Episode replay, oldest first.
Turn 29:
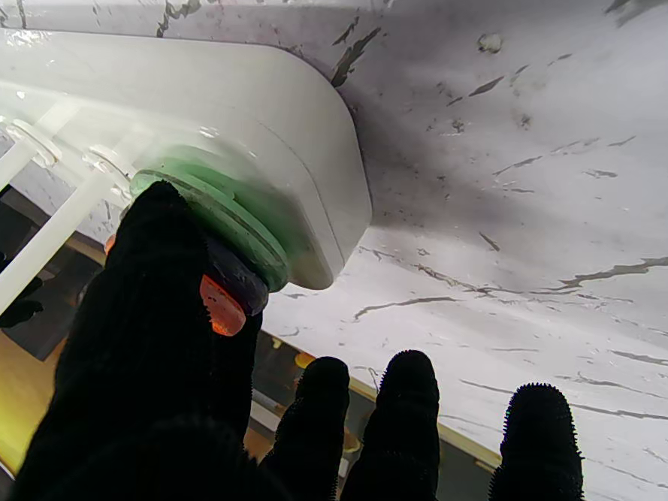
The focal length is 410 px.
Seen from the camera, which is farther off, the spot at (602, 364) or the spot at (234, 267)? the spot at (602, 364)
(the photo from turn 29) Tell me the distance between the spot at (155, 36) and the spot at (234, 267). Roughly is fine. about 9 cm
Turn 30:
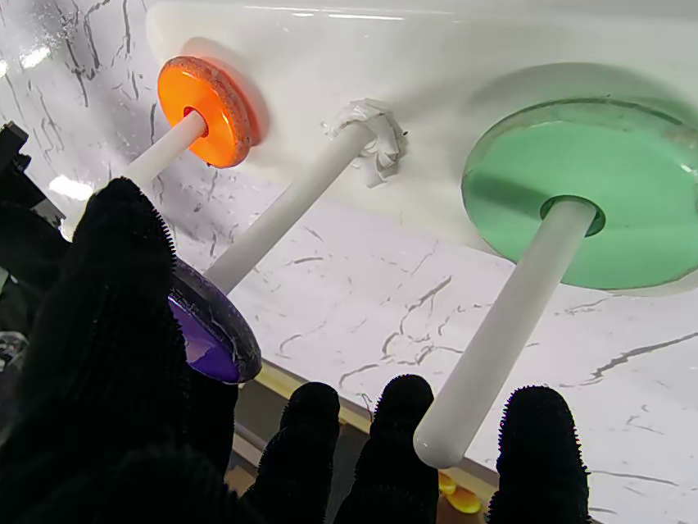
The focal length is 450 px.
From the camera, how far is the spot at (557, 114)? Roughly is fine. about 11 cm
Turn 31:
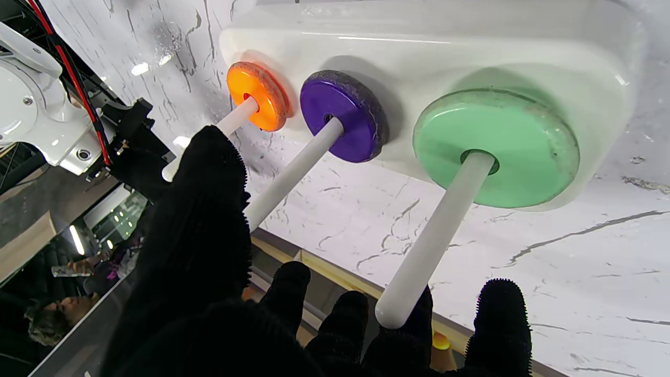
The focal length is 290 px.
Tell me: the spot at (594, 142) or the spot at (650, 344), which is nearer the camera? the spot at (594, 142)
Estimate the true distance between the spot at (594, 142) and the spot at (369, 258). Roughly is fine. about 36 cm
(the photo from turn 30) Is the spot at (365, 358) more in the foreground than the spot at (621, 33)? no
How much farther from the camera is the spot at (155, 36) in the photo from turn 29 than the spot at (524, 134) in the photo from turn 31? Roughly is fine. 4 cm
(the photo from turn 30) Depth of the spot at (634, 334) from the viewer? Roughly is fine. about 22 cm
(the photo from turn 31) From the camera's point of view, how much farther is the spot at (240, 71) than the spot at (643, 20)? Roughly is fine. about 9 cm
